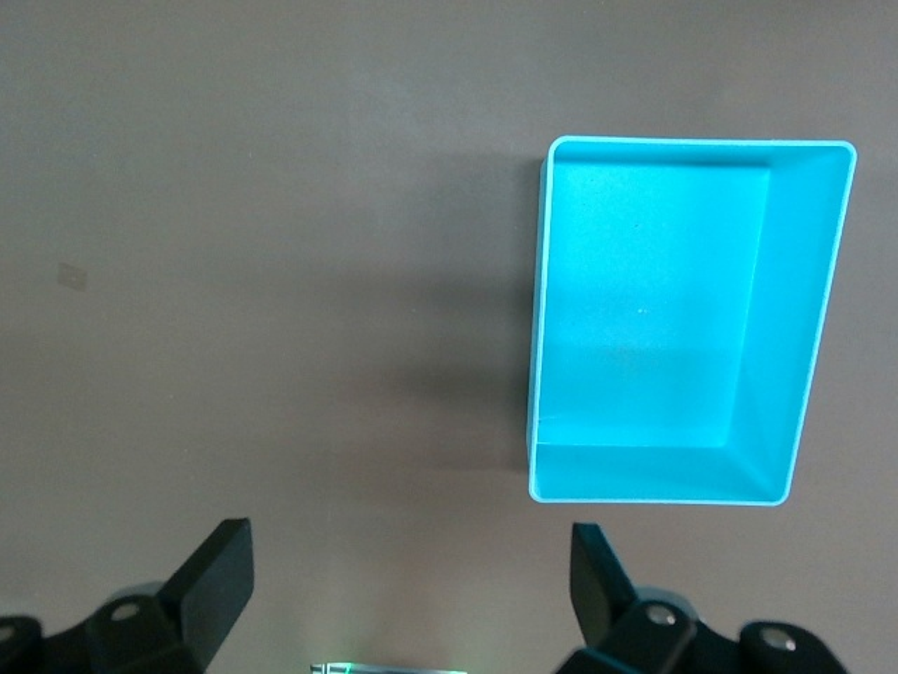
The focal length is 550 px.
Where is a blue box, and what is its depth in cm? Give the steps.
Position in the image: (688, 252)
Edge pixels: (681, 501), (699, 141)
Apparent span = sqrt((699 - 681)^2 + (501 - 141)^2) = 360 px
True span: about 32.2 cm
Distance from the camera = focal length * true span / apparent span = 550 * 32.2 / 360 = 49.2 cm
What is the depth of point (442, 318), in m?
0.564
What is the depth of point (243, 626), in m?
0.662
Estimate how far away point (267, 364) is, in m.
0.579
